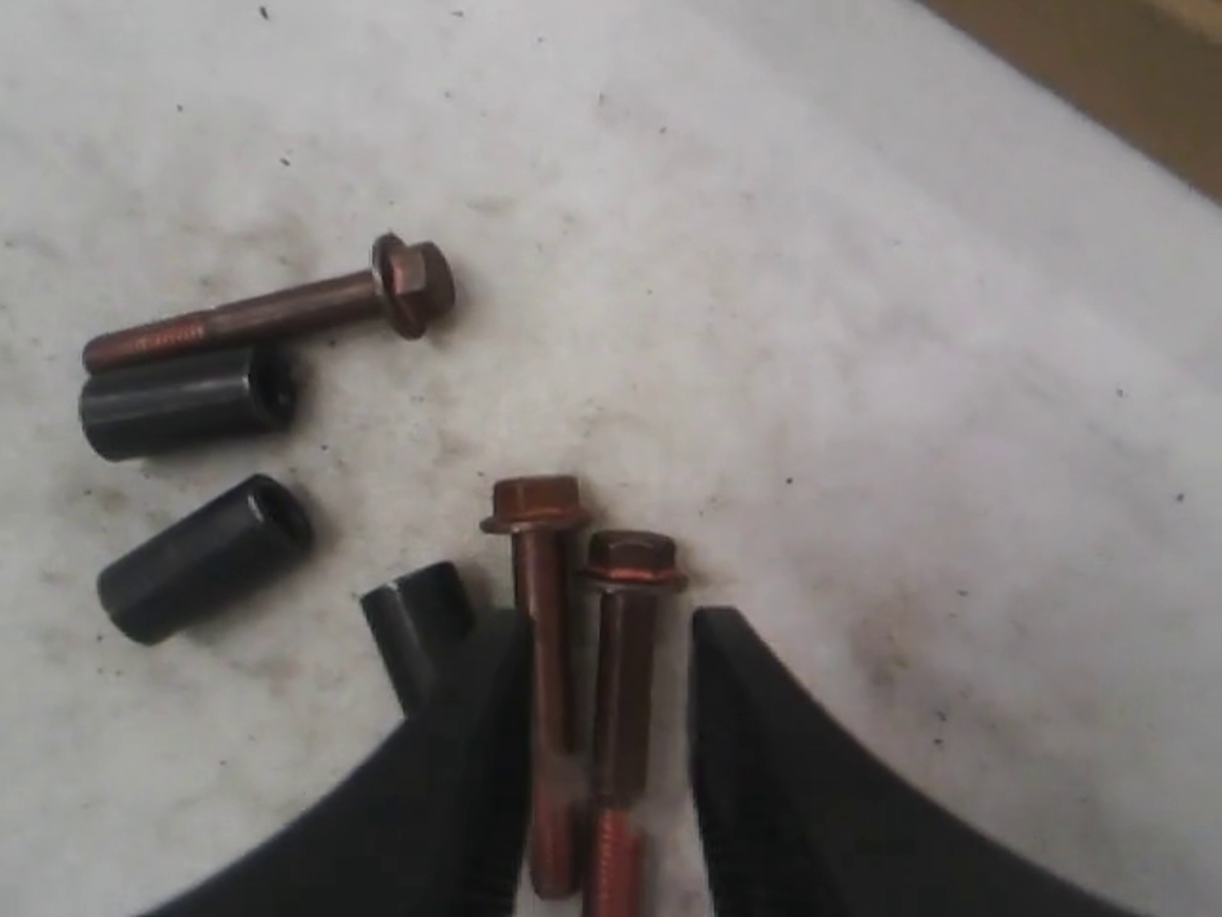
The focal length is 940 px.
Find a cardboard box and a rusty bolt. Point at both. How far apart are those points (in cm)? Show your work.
Cardboard box: at (1135, 62), depth ≈ 15.4 cm
Rusty bolt: at (634, 564), depth ≈ 16.1 cm
Offset across the image ≈ 11.7 cm
Depth offset = 16.1 - 15.4 = 0.7 cm
Distance = √(offset across the image² + depth offset²) = √(11.7² + 0.7²) = 11.7 cm
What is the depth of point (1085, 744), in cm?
16.3
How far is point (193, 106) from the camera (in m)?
0.20
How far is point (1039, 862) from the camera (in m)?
0.16
